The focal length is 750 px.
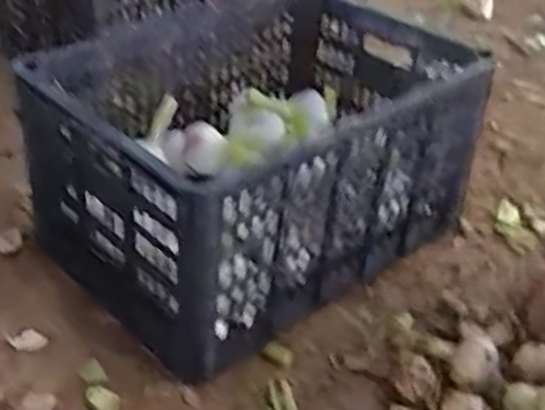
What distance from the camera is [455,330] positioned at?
0.788 meters

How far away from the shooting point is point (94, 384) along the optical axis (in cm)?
69.2

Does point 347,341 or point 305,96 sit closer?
point 347,341

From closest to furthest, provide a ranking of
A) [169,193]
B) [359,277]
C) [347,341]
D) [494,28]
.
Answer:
1. [169,193]
2. [347,341]
3. [359,277]
4. [494,28]

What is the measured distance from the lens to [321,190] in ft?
2.398

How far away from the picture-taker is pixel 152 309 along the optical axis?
0.732m

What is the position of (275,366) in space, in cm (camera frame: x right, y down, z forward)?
(0.3, 16.1, 74.8)

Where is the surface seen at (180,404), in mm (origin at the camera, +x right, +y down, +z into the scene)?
(-86, 187, 693)

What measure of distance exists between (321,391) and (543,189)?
53.8 centimetres

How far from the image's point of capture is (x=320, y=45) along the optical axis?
1032 millimetres

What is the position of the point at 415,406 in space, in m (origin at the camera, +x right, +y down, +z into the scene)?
(0.134, 0.190, 0.709)

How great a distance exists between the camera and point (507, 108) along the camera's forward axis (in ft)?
4.450

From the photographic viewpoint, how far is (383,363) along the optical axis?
29.46 inches

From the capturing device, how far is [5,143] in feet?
3.563

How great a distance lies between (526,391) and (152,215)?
38.0cm

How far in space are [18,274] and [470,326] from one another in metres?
0.501

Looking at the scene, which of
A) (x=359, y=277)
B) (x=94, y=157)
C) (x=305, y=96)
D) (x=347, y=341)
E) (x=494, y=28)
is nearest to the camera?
(x=94, y=157)

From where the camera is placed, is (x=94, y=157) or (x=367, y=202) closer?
(x=94, y=157)

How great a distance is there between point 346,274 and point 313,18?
14.61 inches

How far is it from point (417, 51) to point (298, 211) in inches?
12.05

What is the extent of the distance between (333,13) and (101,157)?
0.446 m

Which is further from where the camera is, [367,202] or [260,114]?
[260,114]

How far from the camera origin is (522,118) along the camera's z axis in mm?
1337
